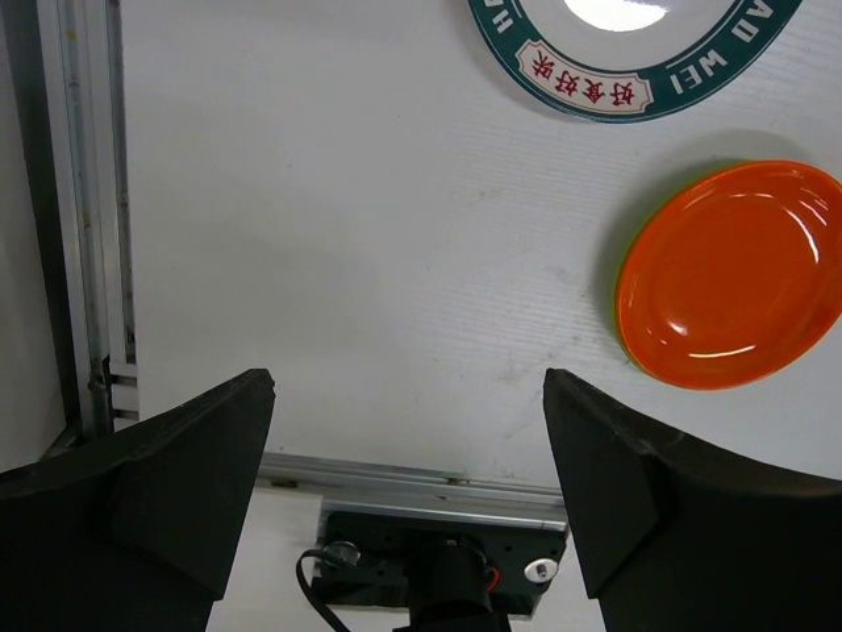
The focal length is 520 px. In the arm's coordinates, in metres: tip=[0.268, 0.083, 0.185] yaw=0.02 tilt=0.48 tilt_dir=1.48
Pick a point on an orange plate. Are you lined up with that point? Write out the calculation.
Orange plate: at (729, 289)
Where the gripper would land: (398, 234)
Gap right in the picture ~ 0.213 m
Gap up in the picture ~ -0.039 m
Picture right, in the arm's axes = (cos(yaw), sin(yaw)) = (cos(0.02), sin(0.02)) = (1.000, 0.020)
Picture up, in the arm's axes = (-sin(yaw), cos(yaw)) = (-0.020, 1.000)
Move = gap right * picture right + gap up * picture up = 0.213 * (1.000, 0.020) + (-0.039) * (-0.020, 1.000) = (0.214, -0.035) m
Goal = tip + move = (0.268, 0.083) + (0.214, -0.035) = (0.482, 0.048) m
Distance to move = sqrt(0.214**2 + (-0.035)**2) = 0.217 m
Lined up (within 0.02 m)? 0.217 >= 0.02, so no
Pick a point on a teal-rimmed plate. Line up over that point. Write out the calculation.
Teal-rimmed plate: at (600, 59)
Where the gripper would land: (398, 234)
Gap right in the picture ~ 0.108 m
Gap up in the picture ~ 0.093 m
Picture right, in the arm's axes = (cos(yaw), sin(yaw)) = (cos(0.02), sin(0.02)) = (1.000, 0.020)
Picture up, in the arm's axes = (-sin(yaw), cos(yaw)) = (-0.020, 1.000)
Move = gap right * picture right + gap up * picture up = 0.108 * (1.000, 0.020) + 0.093 * (-0.020, 1.000) = (0.106, 0.095) m
Goal = tip + move = (0.268, 0.083) + (0.106, 0.095) = (0.374, 0.178) m
Distance to move = sqrt(0.106**2 + 0.095**2) = 0.142 m
Lined up already (within 0.02 m)? 0.142 >= 0.02, so no
